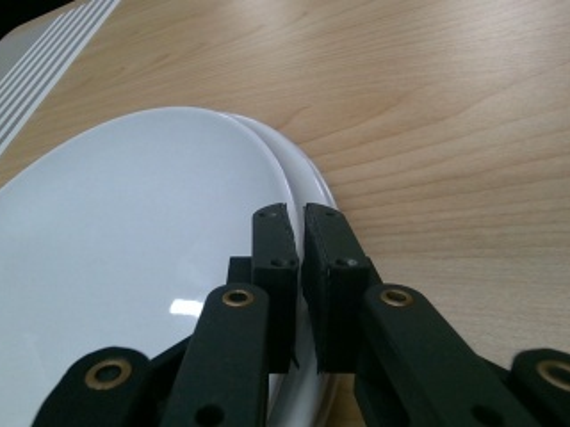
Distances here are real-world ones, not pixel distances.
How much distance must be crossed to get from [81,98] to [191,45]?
111mm

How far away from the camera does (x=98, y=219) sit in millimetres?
191

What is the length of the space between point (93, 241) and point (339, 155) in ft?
0.41

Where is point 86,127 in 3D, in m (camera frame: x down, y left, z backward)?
(-0.066, 0.152, -0.286)

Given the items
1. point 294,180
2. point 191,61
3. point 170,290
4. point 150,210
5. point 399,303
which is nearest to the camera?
point 399,303

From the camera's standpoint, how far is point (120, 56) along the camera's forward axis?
0.34m

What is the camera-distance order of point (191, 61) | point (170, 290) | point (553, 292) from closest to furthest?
1. point (553, 292)
2. point (170, 290)
3. point (191, 61)

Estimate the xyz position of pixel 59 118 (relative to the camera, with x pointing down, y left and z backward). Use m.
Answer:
(-0.081, 0.192, -0.318)

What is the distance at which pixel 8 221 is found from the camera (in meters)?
0.20

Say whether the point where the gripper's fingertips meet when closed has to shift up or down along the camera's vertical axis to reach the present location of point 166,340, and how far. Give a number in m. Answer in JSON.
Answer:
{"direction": "down", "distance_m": 0.042}

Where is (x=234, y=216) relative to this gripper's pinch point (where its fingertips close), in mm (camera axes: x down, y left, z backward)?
(-5, 23, -44)

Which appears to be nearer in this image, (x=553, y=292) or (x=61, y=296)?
(x=553, y=292)

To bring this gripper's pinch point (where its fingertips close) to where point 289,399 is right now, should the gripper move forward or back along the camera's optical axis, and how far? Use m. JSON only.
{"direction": "back", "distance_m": 0.030}

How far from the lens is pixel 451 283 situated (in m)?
0.12

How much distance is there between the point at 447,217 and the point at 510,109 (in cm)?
5.3

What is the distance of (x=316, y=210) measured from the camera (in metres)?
0.10

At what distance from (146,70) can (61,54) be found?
200 mm

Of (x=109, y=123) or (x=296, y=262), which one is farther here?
(x=109, y=123)

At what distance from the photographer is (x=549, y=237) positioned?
11.9 centimetres

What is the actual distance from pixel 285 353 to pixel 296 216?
0.04m

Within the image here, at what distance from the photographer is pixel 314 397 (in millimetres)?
84

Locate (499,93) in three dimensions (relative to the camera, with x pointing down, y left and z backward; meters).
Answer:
(-0.048, -0.085, -0.157)

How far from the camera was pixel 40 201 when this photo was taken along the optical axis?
0.20 meters

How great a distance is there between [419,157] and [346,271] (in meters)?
0.10

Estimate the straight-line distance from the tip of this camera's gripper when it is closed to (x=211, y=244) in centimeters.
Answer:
5.9

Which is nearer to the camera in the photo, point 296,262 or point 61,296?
point 296,262

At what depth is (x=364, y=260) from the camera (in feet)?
0.25
